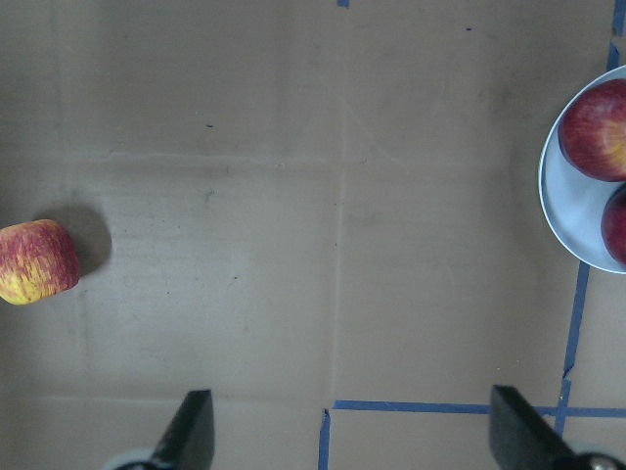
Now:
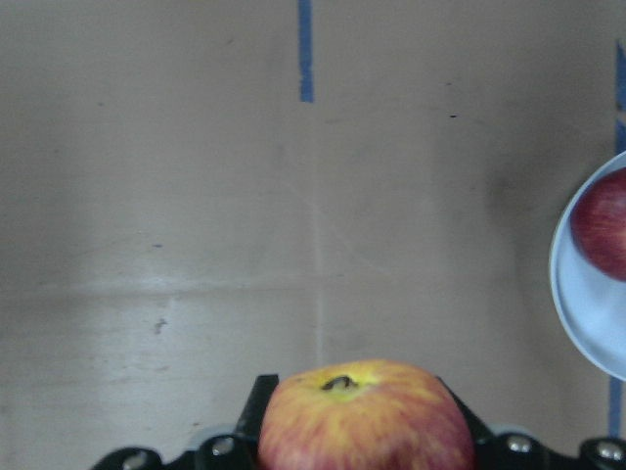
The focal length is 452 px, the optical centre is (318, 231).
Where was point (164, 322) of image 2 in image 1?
[213, 192]
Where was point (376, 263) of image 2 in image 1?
[392, 154]
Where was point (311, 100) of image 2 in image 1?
[347, 5]
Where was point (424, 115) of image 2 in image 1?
[445, 26]
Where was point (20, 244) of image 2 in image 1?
[95, 117]
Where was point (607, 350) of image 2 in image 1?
[578, 240]
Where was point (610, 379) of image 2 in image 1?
[578, 266]
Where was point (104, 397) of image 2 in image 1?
[160, 250]
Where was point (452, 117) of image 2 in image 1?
[468, 29]
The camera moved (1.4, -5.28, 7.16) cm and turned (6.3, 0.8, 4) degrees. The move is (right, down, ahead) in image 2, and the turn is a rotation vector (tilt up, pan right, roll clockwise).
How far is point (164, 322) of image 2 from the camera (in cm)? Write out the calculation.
In image 1: (213, 192)
Lens distortion: small
With the camera's turn undone = (213, 192) rotated by (-6.3, -0.8, -4) degrees = (206, 249)
Disparity in y = 249 - 322 = -73 px
Pixels from centre = 249 - 231 = 18 px
Depth = (focal length × move down - pixels from centre × move ahead) / disparity = (452 × (-5.28) - 18 × 7.16) / (-73) = (-2386.56 - 128.88) / (-73) = -2515.44 / (-73) = 34.5 cm
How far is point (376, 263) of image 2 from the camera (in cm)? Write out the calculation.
In image 1: (392, 154)
Lens distortion: small
With the camera's turn undone = (392, 154) rotated by (-6.3, -0.8, -4) degrees = (381, 200)
Disparity in y = 200 - 263 = -63 px
Pixels from centre = 200 - 231 = -31 px
Depth = (focal length × move down - pixels from centre × move ahead) / disparity = (452 × (-5.28) - (-31) × 7.16) / (-63) = (-2386.56 - (-221.96)) / (-63) = -2164.6 / (-63) = 34.4 cm
